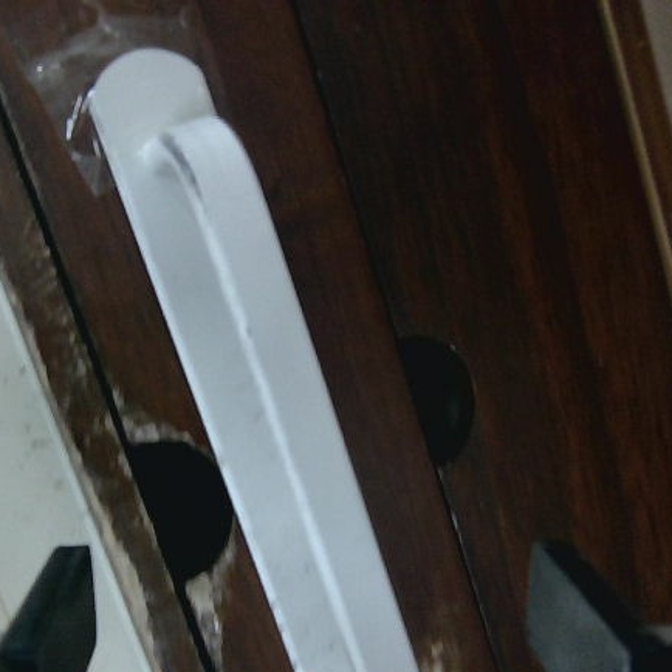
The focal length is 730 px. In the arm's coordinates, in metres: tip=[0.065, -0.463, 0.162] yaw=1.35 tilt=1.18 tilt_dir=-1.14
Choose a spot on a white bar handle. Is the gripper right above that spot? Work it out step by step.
White bar handle: pixel (180, 166)
Where the gripper would land: (322, 538)
Error right in the image ≈ -0.058 m
Error up in the image ≈ 0.063 m
Image right, in the arm's axes = (cos(yaw), sin(yaw)) = (cos(1.35), sin(1.35)) = (0.219, 0.976)
Image up, in the arm's axes = (-sin(yaw), cos(yaw)) = (-0.976, 0.219)
Move = error right · image right + error up · image up = -0.058 · (0.219, 0.976) + 0.063 · (-0.976, 0.219) = (-0.074, -0.043) m
New position = tip + move = (0.065, -0.463) + (-0.074, -0.043) = (-0.009, -0.506) m
Distance to move = √((-0.074)² + (-0.043)²) = 0.086 m
Lined up (within 0.02 m)? 0.086 ≥ 0.02, so no
